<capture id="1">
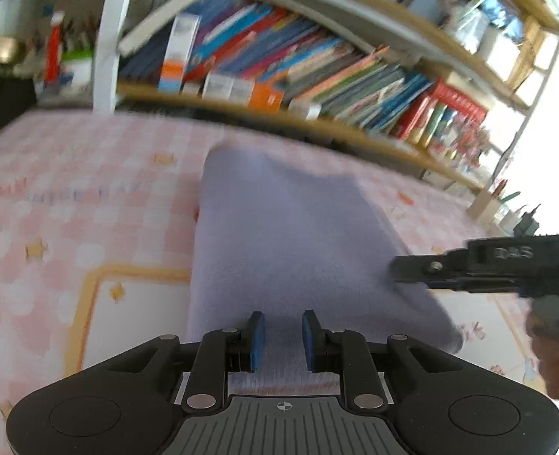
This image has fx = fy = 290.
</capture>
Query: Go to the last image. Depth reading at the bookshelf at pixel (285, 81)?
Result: 20.6in
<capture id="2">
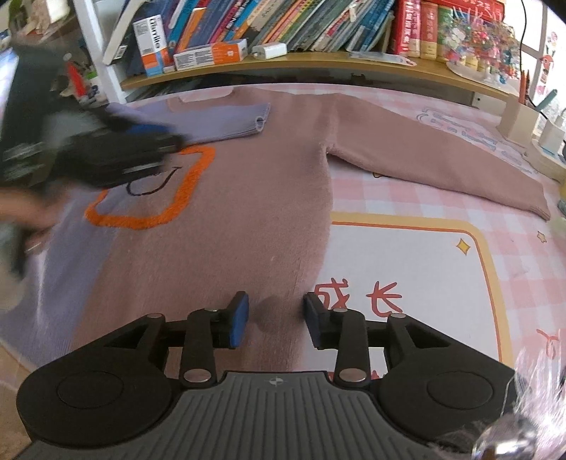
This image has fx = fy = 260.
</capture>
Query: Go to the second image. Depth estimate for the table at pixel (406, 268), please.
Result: 6.8in
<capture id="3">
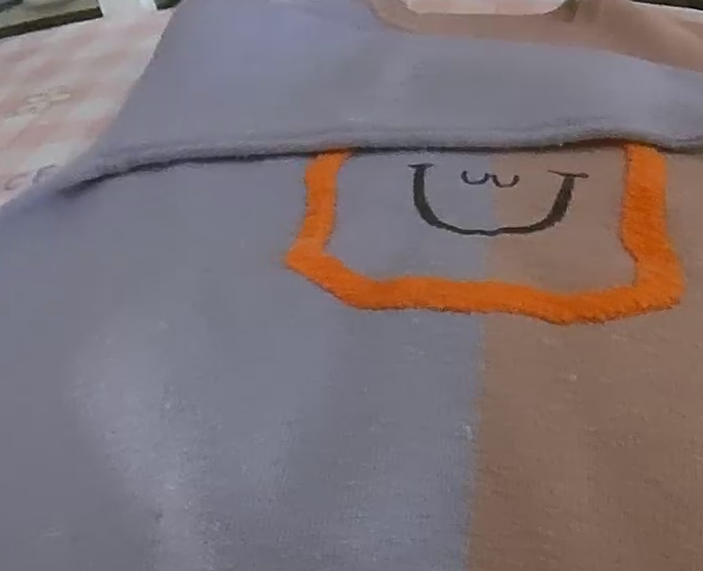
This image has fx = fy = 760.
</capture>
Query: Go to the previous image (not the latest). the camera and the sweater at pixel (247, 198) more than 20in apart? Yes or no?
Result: no
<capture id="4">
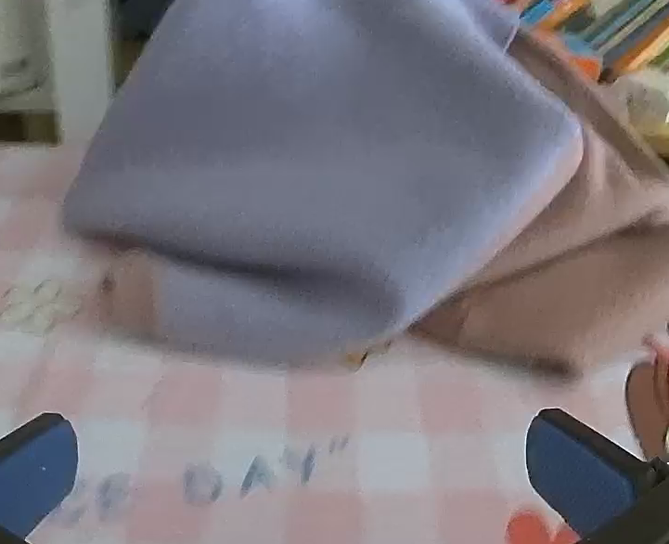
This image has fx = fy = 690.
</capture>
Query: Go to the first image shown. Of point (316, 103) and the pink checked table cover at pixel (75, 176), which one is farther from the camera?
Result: point (316, 103)
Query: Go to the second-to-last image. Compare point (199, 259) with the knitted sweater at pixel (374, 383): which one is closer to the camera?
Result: the knitted sweater at pixel (374, 383)
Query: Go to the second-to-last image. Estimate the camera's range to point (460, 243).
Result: 10.1in
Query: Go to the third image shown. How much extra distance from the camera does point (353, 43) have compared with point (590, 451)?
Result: 8.2in
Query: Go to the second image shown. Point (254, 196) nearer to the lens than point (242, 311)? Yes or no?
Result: no
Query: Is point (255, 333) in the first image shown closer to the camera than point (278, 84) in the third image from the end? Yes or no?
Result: yes
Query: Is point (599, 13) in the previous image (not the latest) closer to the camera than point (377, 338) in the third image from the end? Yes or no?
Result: no
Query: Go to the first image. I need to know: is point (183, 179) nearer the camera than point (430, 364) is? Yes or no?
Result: no
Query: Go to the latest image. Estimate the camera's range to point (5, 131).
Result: 18.7in
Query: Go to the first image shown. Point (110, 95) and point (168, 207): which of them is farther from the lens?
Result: point (110, 95)
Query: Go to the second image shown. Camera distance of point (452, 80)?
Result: 13.3in
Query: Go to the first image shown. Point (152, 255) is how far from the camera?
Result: 8.7in
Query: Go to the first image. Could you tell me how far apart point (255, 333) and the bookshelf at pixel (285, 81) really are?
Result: 21.2in
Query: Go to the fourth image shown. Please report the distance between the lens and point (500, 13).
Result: 14.7in
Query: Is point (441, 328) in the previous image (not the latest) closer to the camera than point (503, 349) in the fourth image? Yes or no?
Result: yes
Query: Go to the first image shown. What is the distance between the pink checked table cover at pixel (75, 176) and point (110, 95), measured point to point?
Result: 9.1in
